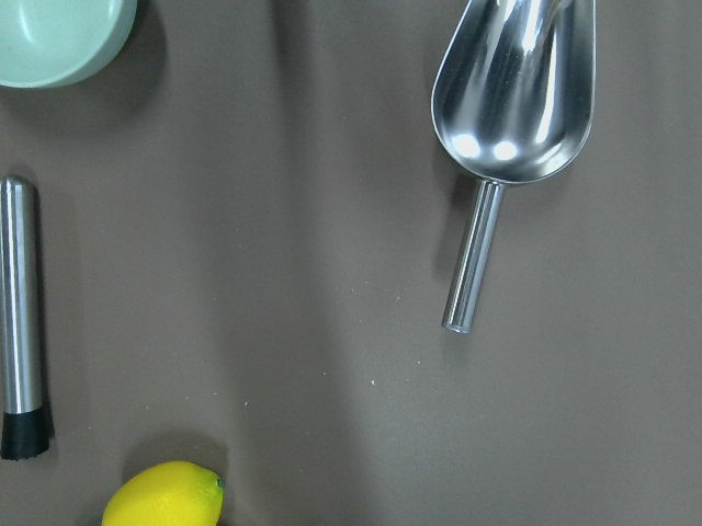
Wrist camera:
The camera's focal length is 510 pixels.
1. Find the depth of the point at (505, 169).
330 millimetres
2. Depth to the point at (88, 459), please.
401 millimetres
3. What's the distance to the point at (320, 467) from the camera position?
390 millimetres
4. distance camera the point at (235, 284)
380 millimetres
